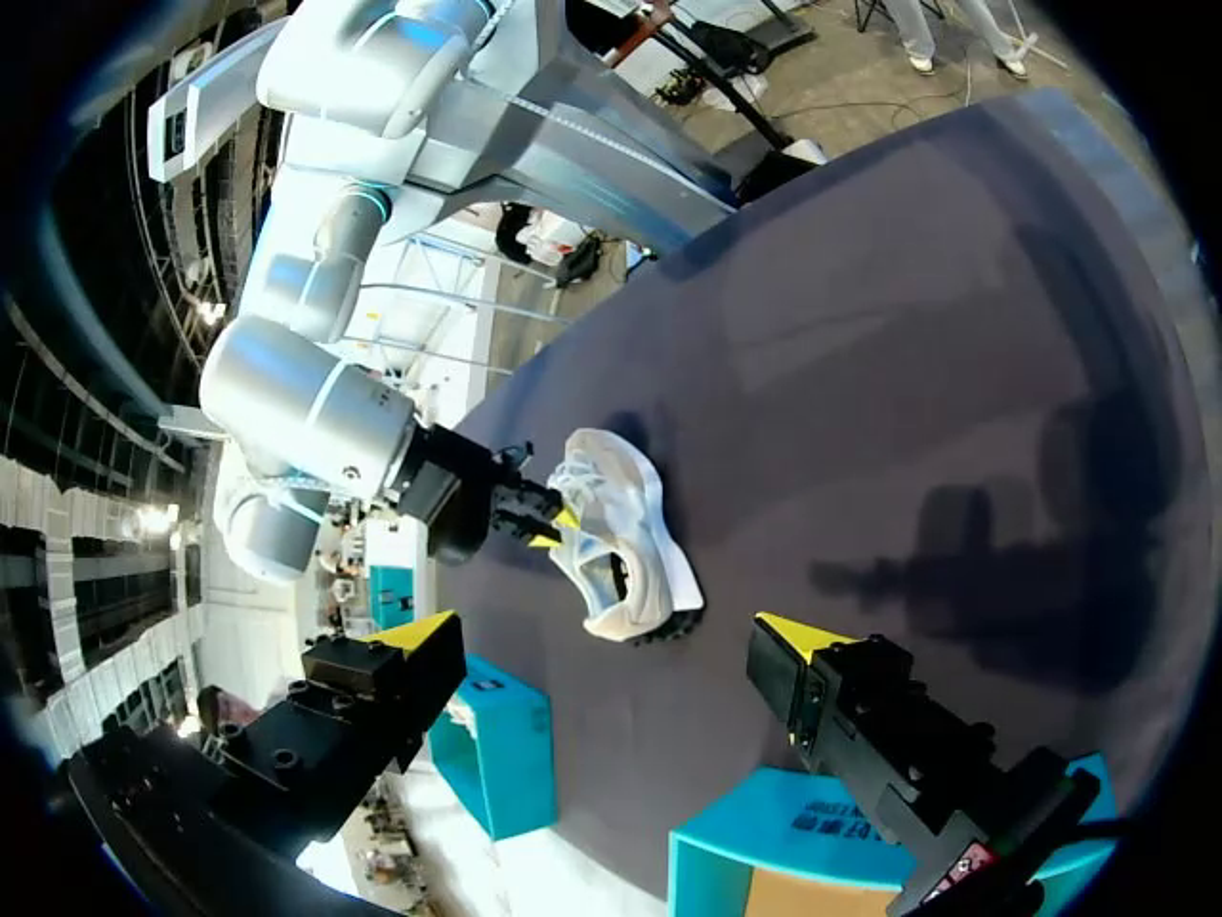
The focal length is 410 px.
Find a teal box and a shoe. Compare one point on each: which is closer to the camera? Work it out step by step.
Teal box: pixel (499, 772), depth ≈ 51.4 cm
Shoe: pixel (608, 501), depth ≈ 42.2 cm
Compare the depths: 42.2 < 51.4
Closer: shoe
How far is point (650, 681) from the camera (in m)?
0.451
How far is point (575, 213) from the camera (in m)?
0.765
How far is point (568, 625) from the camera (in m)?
0.595
